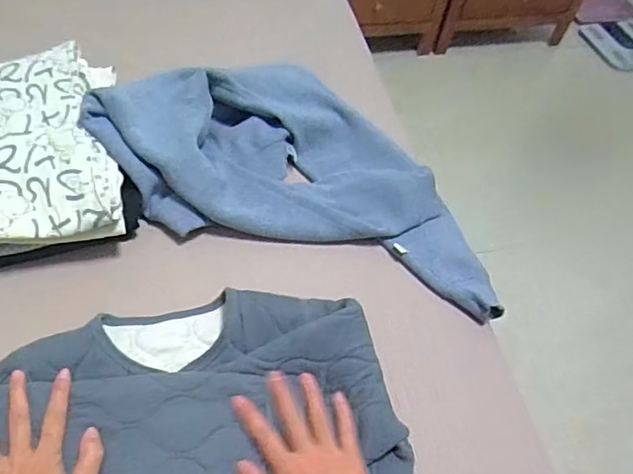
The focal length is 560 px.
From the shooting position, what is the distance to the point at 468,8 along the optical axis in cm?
164.7

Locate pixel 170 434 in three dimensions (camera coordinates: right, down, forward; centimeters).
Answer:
(-13.4, 18.1, 50.2)

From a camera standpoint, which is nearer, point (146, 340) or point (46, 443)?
point (46, 443)

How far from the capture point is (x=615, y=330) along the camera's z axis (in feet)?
4.40

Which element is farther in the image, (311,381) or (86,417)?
(311,381)

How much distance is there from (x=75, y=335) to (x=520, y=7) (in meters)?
1.60

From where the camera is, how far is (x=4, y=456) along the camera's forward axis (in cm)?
46.2

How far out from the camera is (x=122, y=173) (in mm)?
627

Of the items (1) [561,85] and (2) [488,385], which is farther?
(1) [561,85]

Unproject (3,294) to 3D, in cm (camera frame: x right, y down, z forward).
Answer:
(-33.9, 6.3, 58.2)

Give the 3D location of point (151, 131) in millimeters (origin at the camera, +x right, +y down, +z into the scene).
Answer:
(-194, -124, 642)

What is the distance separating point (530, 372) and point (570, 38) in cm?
106.0

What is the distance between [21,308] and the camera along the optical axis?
1.882 ft

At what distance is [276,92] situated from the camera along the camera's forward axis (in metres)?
0.74

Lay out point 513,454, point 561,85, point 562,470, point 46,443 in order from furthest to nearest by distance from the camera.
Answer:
point 561,85
point 562,470
point 513,454
point 46,443

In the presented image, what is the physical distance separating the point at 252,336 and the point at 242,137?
273mm

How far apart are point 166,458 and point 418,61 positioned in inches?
61.62

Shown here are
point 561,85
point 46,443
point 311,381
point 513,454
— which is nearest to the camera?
point 46,443

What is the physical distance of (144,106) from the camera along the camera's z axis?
2.148 ft

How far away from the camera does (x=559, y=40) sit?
1.77 meters

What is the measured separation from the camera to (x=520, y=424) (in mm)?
619

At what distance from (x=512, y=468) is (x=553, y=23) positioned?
1.52 meters

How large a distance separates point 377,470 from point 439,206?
343 mm
